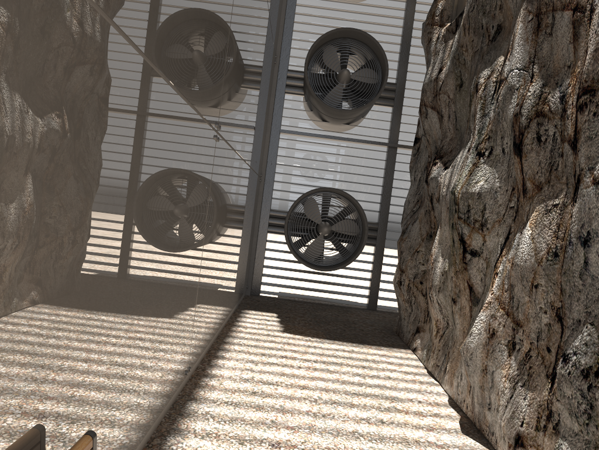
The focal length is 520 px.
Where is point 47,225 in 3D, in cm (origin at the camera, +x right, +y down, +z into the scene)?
(-90, 0, 185)

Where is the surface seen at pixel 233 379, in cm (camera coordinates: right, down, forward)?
(-71, 165, 556)

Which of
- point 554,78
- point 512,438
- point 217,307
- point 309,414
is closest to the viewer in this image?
point 512,438

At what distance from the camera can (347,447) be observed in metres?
4.23

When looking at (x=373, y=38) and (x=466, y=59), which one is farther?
(x=373, y=38)

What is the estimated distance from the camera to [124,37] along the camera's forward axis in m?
2.43

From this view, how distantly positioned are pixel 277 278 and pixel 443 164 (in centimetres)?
513

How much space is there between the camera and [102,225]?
93.2 inches

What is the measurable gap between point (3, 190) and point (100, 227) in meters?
0.82

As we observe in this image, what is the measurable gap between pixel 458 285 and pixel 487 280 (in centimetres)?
70

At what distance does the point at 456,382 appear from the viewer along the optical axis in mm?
5699

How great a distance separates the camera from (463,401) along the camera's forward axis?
17.8ft

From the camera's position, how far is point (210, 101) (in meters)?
4.51

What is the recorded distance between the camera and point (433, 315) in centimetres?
697

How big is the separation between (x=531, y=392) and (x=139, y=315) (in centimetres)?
302

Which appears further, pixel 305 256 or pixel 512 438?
pixel 305 256

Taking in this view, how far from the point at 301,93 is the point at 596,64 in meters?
8.10

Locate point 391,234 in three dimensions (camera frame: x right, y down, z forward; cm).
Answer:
(202, 21, 1138)

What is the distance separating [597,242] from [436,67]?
5449 millimetres

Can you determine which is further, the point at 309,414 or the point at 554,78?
the point at 309,414

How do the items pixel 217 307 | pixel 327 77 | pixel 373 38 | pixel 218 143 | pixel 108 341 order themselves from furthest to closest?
pixel 327 77
pixel 373 38
pixel 217 307
pixel 218 143
pixel 108 341

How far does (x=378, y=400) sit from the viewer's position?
18.0ft

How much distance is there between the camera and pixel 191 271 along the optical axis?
15.2ft
